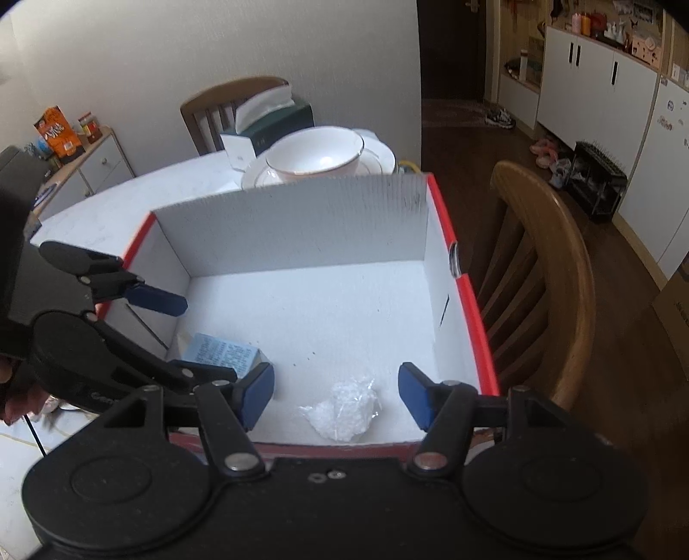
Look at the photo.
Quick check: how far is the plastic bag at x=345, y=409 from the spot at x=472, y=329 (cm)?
Approximately 10.7 centimeters.
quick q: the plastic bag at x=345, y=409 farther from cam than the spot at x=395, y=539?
Yes.
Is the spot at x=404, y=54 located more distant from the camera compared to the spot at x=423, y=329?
Yes.
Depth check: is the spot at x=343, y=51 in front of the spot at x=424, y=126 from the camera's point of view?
Yes.
